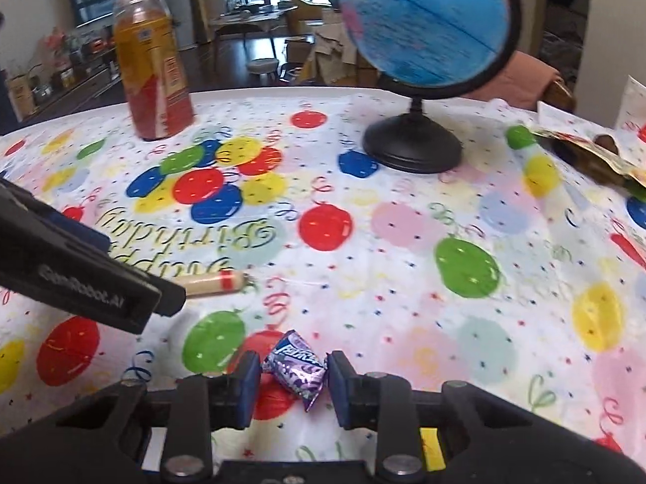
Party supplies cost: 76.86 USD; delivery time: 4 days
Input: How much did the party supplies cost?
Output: The party supplies cost 76.86 USD.
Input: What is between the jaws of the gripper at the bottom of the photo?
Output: A small purple wrapped candy
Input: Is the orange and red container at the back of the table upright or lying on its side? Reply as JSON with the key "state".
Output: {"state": "upright"}
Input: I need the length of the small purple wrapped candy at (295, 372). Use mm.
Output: about 27 millimetres
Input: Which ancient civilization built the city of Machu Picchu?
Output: The Inca
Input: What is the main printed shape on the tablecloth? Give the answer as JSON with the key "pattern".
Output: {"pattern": "colorful balloons"}
